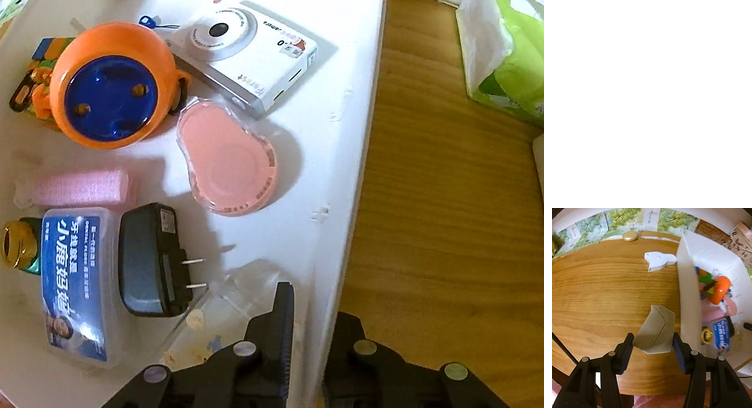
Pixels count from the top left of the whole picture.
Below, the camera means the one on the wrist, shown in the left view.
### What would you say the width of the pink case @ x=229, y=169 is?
4.5 centimetres

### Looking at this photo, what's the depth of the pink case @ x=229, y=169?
14.8 centimetres

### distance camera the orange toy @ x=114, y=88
11.8 centimetres

